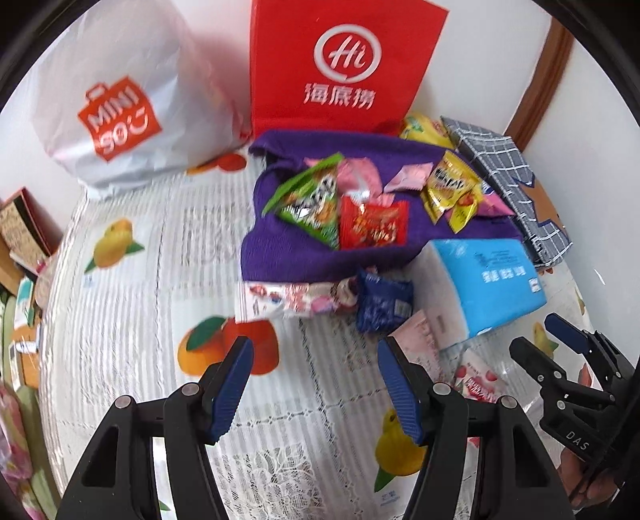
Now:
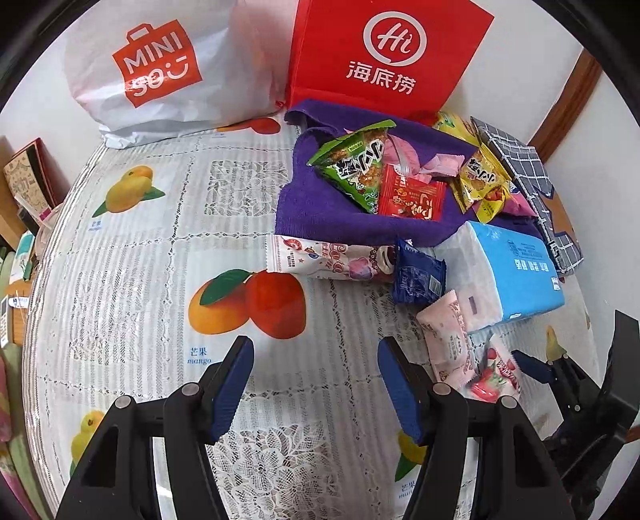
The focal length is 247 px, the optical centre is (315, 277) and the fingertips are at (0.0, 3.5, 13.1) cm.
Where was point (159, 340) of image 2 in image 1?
[156, 383]
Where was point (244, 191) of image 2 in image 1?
[215, 236]
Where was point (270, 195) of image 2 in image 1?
[239, 239]
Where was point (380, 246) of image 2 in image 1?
[341, 280]
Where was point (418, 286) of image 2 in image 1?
[381, 313]
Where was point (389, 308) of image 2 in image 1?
[357, 336]
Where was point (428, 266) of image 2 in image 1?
[392, 291]
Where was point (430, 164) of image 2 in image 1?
[396, 179]
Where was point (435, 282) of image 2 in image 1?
[402, 305]
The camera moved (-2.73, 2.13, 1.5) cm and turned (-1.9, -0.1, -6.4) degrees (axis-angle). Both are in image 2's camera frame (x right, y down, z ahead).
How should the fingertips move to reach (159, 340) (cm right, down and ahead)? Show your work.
Same point in image 1: (156, 383)
Lens distortion: too large to triangulate
Estimated depth ≈ 13.8 cm
Right of the camera ≈ -10.6 cm
Down from the camera ≈ 4.2 cm
From the fingertips = (right, down, depth) - fingertips = (-10.6, 4.2, 13.8) - (0.0, 3.5, 13.1) = (-10.6, 0.7, 0.7) cm
If I closed now, would that point be between the fingertips? no
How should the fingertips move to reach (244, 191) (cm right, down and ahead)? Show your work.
Same point in image 1: (215, 236)
Lens distortion: too large to triangulate
Estimated depth ≈ 20.9 cm
Right of the camera ≈ -6.6 cm
Down from the camera ≈ -8.0 cm
From the fingertips = (right, down, depth) - fingertips = (-6.6, -8.0, 20.9) - (0.0, 3.5, 13.1) = (-6.6, -11.5, 7.8) cm
If I closed now, would that point be between the fingertips? no
